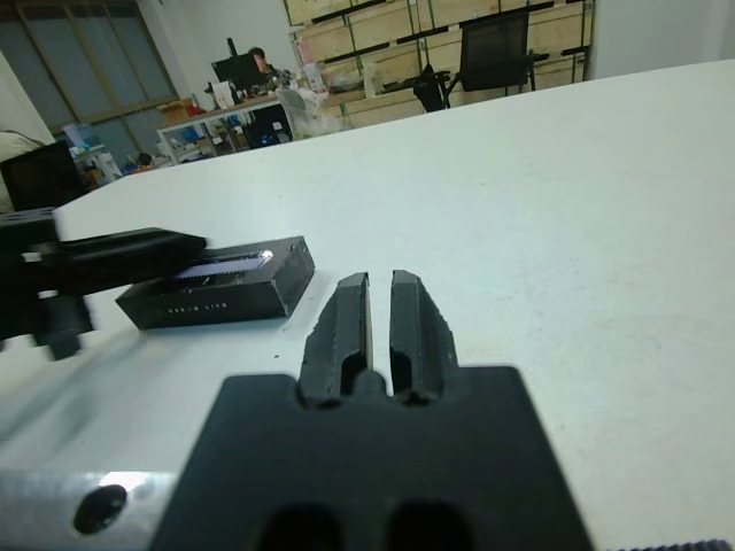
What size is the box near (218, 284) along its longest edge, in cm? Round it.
13 cm
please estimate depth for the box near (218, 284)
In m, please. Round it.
0.21 m
